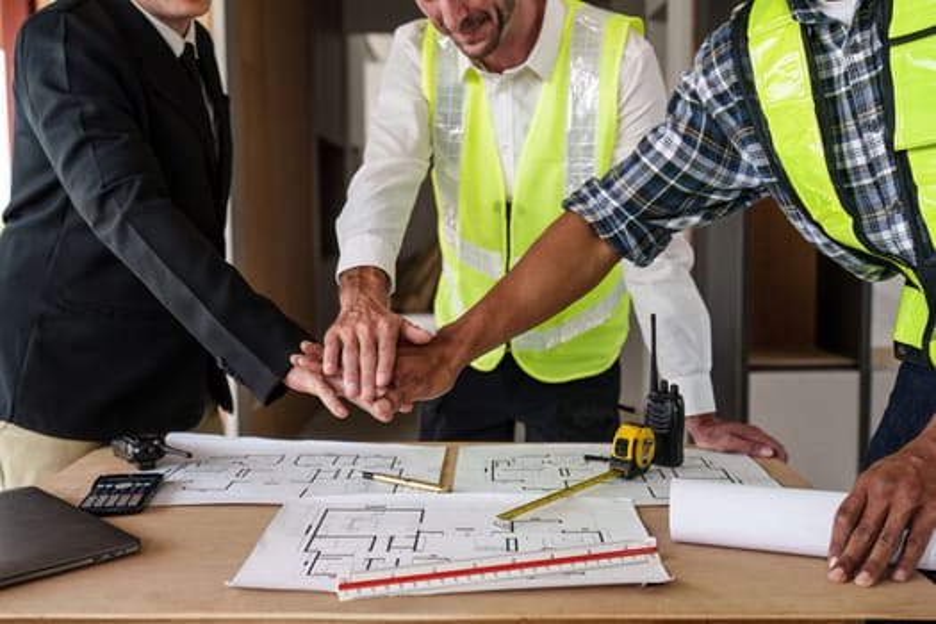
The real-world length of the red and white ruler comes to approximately 0.3 m.
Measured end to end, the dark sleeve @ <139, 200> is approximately 0.5 m.
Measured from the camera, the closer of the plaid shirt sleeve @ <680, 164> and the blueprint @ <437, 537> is the blueprint.
